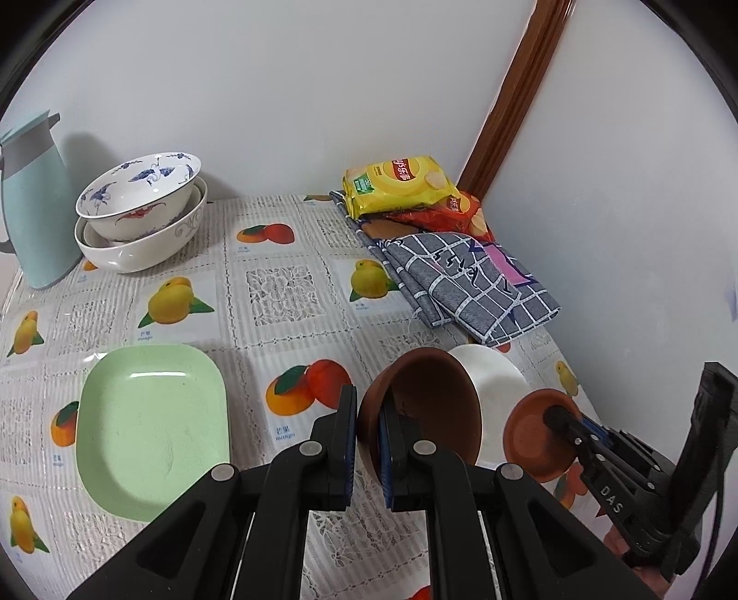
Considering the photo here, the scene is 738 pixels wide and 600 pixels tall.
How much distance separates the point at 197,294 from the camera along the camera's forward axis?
0.274m

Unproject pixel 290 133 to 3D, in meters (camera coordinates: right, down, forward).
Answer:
(-0.121, -0.309, 0.381)

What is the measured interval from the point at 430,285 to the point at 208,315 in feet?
0.818

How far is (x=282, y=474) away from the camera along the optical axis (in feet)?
0.214

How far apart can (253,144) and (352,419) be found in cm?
45.4

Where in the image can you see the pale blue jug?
[32, 208]

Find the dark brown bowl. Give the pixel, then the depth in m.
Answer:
(429, 406), 0.139 m

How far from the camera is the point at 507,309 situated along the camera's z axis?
0.365 metres

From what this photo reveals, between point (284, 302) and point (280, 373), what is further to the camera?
point (284, 302)

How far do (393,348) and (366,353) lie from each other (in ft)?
0.103

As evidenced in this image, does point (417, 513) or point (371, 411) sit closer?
point (371, 411)

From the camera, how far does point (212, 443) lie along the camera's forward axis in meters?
0.181

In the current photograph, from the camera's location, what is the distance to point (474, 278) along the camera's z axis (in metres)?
0.391

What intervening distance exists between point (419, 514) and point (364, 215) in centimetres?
43.1

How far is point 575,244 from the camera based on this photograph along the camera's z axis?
0.438 metres

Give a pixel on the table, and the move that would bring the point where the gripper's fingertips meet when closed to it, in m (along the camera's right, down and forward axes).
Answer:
[286,286], offset (-0.090, -0.075, 0.190)

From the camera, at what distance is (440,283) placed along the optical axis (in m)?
0.321

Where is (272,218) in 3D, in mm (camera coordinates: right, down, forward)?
(-141, -158, 400)

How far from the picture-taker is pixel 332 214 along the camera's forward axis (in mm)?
448

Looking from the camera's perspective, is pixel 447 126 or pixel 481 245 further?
pixel 447 126
